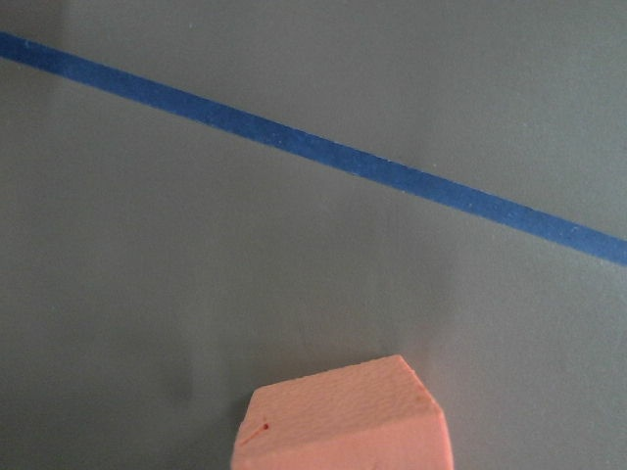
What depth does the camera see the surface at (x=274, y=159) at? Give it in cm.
18.2 centimeters.
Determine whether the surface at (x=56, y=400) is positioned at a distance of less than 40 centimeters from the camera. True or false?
True.
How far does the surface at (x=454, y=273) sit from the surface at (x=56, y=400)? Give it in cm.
16.5 centimeters.
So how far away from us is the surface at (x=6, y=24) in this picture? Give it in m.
0.182 meters.
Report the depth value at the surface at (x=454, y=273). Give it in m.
0.181 meters.
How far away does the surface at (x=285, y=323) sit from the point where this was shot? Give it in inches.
7.1 inches.
